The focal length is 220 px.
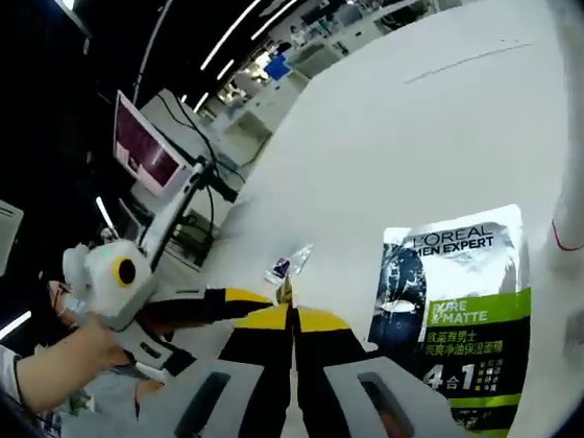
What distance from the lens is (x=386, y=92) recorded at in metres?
0.329

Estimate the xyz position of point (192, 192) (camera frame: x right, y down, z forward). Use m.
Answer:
(-0.194, -0.050, 0.398)

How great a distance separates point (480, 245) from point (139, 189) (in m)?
5.711

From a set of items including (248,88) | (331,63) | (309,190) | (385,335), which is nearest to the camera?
(385,335)

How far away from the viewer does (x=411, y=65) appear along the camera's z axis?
12.62 inches

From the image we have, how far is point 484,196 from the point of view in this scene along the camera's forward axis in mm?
125

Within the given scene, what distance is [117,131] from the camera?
406mm

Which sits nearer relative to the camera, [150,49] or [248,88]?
[150,49]

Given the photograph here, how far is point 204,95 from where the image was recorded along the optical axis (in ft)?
15.045

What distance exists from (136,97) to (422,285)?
503.8cm

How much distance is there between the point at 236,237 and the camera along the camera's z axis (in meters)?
0.421

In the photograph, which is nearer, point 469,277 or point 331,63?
point 469,277

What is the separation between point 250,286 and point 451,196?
0.856ft

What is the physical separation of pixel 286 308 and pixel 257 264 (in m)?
0.208

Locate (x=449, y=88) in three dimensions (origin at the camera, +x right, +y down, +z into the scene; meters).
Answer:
(0.223, -0.181, 0.210)

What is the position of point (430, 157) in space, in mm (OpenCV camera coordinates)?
(142, -61, 189)

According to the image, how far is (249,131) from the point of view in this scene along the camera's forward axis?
3.495 meters

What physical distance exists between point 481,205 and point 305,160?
1.029 feet

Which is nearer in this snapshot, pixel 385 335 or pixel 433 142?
pixel 385 335

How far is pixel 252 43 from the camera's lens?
4.172 meters

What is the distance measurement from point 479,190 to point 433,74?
26.2 centimetres

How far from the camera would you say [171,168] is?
16.97 inches

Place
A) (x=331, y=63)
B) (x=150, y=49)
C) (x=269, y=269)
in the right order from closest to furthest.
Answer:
(x=269, y=269) < (x=331, y=63) < (x=150, y=49)
